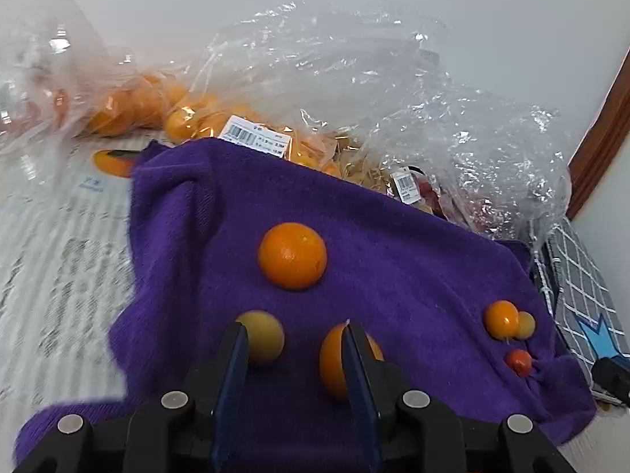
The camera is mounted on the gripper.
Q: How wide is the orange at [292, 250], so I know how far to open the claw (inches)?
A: 1.6 in.
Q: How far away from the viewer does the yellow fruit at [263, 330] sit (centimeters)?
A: 15.4 cm.
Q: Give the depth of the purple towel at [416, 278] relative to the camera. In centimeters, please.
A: 27.4 cm.
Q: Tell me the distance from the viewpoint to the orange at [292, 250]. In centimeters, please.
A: 19.5 cm.
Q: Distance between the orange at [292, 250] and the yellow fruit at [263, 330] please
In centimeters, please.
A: 5.5 cm.
